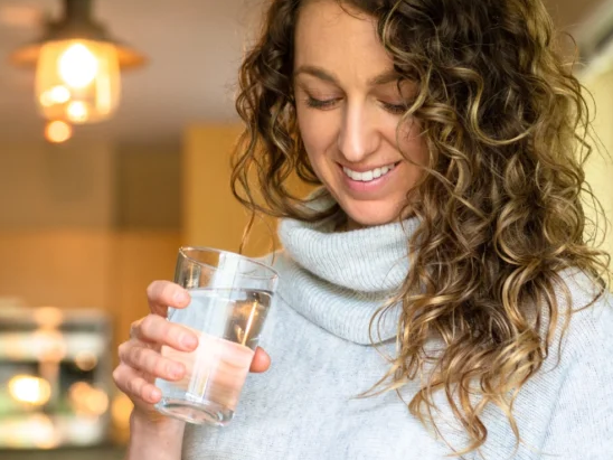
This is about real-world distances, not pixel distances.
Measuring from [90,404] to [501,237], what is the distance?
16.6 ft

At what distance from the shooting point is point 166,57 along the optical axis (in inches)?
197

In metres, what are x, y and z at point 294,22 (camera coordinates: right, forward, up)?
(-0.01, 1.31, 0.20)

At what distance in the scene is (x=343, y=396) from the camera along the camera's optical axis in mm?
1212

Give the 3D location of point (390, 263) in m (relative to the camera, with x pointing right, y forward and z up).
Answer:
(0.08, 1.22, -0.03)

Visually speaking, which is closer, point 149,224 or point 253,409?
point 253,409

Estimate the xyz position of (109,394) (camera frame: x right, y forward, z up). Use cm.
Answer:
(-90, 615, -75)

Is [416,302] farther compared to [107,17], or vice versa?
[107,17]

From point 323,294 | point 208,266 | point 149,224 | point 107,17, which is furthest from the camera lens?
point 149,224

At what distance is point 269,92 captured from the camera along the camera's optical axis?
137cm

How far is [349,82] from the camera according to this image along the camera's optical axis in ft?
3.87

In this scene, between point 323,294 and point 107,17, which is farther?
point 107,17

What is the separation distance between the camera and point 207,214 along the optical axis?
4597 millimetres

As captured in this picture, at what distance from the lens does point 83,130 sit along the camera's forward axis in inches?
243

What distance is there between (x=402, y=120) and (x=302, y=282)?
0.22 metres

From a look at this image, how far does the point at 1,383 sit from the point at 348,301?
496 centimetres

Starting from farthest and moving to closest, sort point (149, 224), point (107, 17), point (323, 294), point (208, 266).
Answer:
point (149, 224) > point (107, 17) > point (323, 294) > point (208, 266)

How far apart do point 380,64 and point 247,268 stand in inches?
9.1

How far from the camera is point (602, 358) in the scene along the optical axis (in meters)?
1.13

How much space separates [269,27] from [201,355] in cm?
41

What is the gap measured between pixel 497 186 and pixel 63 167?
17.6 feet

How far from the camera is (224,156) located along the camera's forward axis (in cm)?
462

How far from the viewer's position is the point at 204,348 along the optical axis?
1066 millimetres
